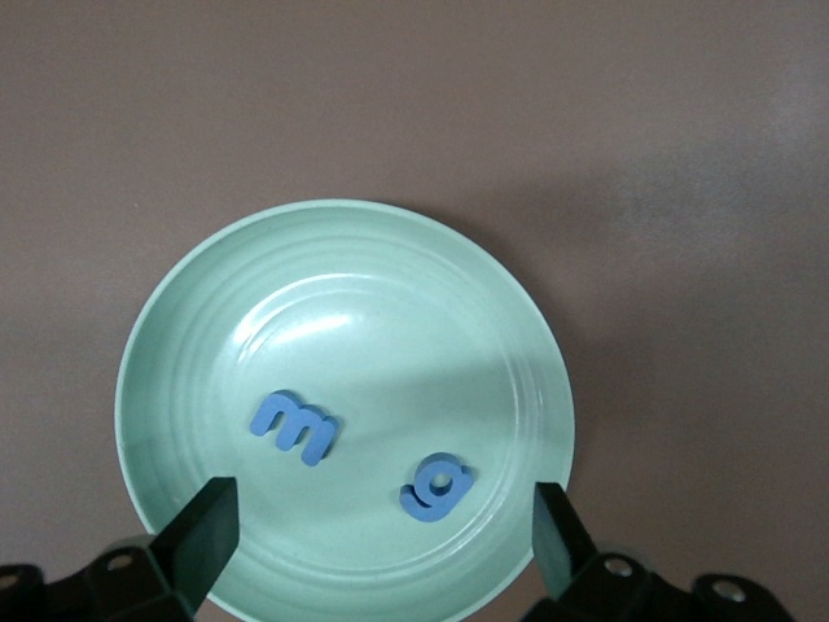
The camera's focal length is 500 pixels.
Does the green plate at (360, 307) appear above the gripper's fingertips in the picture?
Yes.
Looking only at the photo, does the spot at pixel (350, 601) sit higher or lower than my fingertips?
The spot at pixel (350, 601) is lower in the photo.
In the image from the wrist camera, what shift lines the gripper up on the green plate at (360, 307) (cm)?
Move the gripper 1.6 cm to the left and 6.0 cm up.
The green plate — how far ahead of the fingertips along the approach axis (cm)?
Around 7.3 cm to go.
